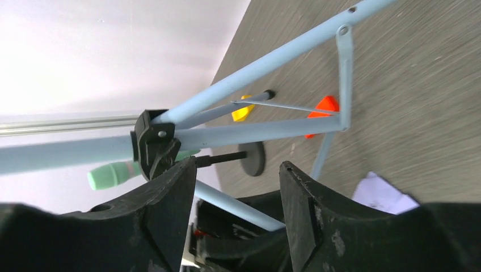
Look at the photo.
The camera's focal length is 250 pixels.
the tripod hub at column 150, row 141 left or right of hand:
Left
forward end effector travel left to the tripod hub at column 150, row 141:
0.030 m
